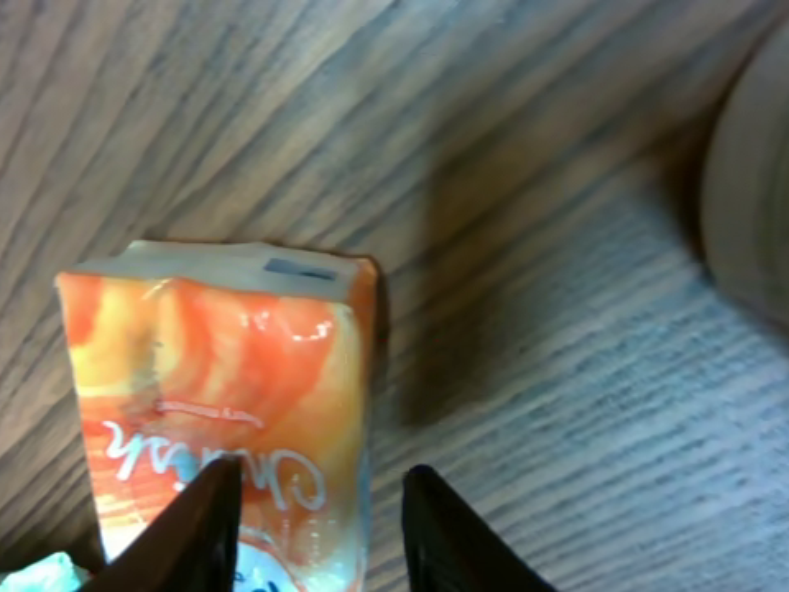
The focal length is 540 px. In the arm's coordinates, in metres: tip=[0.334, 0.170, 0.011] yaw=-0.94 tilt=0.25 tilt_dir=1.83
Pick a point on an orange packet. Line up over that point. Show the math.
Orange packet: pixel (224, 379)
Going straight down, the gripper lands at: (324, 489)
Error right in the picture ≈ -0.016 m
Error up in the picture ≈ 0.023 m
Picture right, in the arm's axes = (cos(yaw), sin(yaw)) = (cos(-0.94), sin(-0.94)) = (0.590, -0.808)
Picture up, in the arm's axes = (-sin(yaw), cos(yaw)) = (0.808, 0.590)
Move = error right × picture right + error up × picture up = -0.016 × (0.590, -0.808) + 0.023 × (0.808, 0.590) = (0.009, 0.026) m
Goal = tip + move = (0.334, 0.170) + (0.009, 0.026) = (0.343, 0.196) m
Length of the move = √(0.009² + 0.026²) = 0.028 m
Lined up before the move (within 0.02 m)? 0.028 ≥ 0.02, so no
